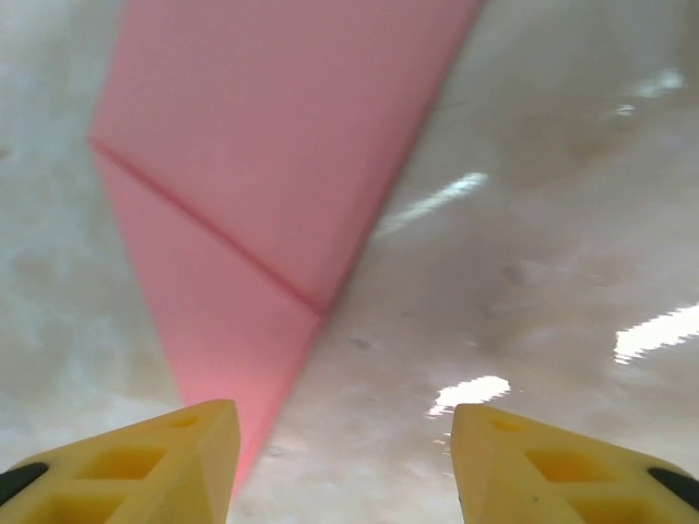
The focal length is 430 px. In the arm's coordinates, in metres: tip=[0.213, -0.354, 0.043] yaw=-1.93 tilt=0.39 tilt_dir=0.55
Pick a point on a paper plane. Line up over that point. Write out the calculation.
Paper plane: at (263, 186)
Going straight down, the gripper lands at: (382, 360)
Error right in the picture ≈ -0.037 m
Error up in the picture ≈ 0.049 m
Picture right, in the arm's axes = (cos(yaw), sin(yaw)) = (cos(-1.93), sin(-1.93)) = (-0.352, -0.936)
Picture up, in the arm's axes = (-sin(yaw), cos(yaw)) = (0.936, -0.352)
Move = error right * picture right + error up * picture up = -0.037 * (-0.352, -0.936) + 0.049 * (0.936, -0.352) = (0.059, 0.017) m
Target = tip + move = (0.213, -0.354) + (0.059, 0.017) = (0.272, -0.337) m
Distance to move = sqrt(0.059^2 + 0.017^2) = 0.061 m
Lined up before the move (within 0.02 m)? 0.061 >= 0.02, so no
